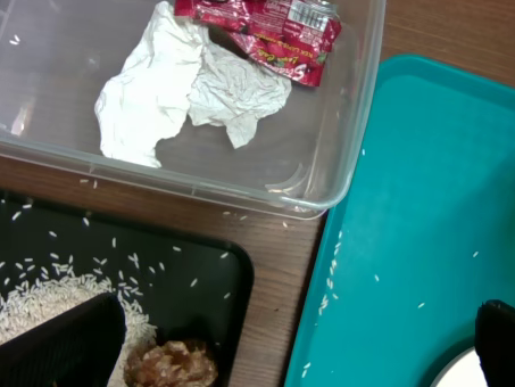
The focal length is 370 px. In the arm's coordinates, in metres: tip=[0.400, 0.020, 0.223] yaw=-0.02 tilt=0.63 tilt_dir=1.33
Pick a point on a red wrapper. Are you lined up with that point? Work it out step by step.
Red wrapper: at (283, 27)
Going straight down, the gripper lands at: (257, 262)
Gap right in the picture ≈ 0.014 m
Gap up in the picture ≈ 0.199 m
Picture right, in the arm's axes = (cos(yaw), sin(yaw)) = (cos(-0.02), sin(-0.02)) = (1.000, -0.020)
Picture up, in the arm's axes = (-sin(yaw), cos(yaw)) = (0.020, 1.000)
Move = gap right × picture right + gap up × picture up = 0.014 × (1.000, -0.020) + 0.199 × (0.020, 1.000) = (0.018, 0.199) m
Goal = tip + move = (0.400, 0.020) + (0.018, 0.199) = (0.418, 0.219) m
Length of the move = √(0.018² + 0.199²) = 0.200 m
Lined up (within 0.02 m)? 0.200 ≥ 0.02, so no
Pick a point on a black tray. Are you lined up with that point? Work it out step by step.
Black tray: at (192, 313)
Going straight down, the gripper lands at: (257, 262)
Gap right in the picture ≈ -0.052 m
Gap up in the picture ≈ -0.041 m
Picture right, in the arm's axes = (cos(yaw), sin(yaw)) = (cos(-0.02), sin(-0.02)) = (1.000, -0.020)
Picture up, in the arm's axes = (-sin(yaw), cos(yaw)) = (0.020, 1.000)
Move = gap right × picture right + gap up × picture up = -0.052 × (1.000, -0.020) + (-0.041) × (0.020, 1.000) = (-0.053, -0.040) m
Goal = tip + move = (0.400, 0.020) + (-0.053, -0.040) = (0.347, -0.020) m
Length of the move = √((-0.053)² + (-0.040)²) = 0.066 m
Lined up (within 0.02 m)? 0.066 ≥ 0.02, so no
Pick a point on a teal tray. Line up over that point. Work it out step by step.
Teal tray: at (453, 223)
Going straight down, the gripper lands at: (257, 262)
Gap right in the picture ≈ 0.180 m
Gap up in the picture ≈ 0.037 m
Picture right, in the arm's axes = (cos(yaw), sin(yaw)) = (cos(-0.02), sin(-0.02)) = (1.000, -0.020)
Picture up, in the arm's axes = (-sin(yaw), cos(yaw)) = (0.020, 1.000)
Move = gap right × picture right + gap up × picture up = 0.180 × (1.000, -0.020) + 0.037 × (0.020, 1.000) = (0.181, 0.033) m
Goal = tip + move = (0.400, 0.020) + (0.181, 0.033) = (0.581, 0.053) m
Length of the move = √(0.181² + 0.033²) = 0.184 m
Already lined up (within 0.02 m)? 0.184 ≥ 0.02, so no
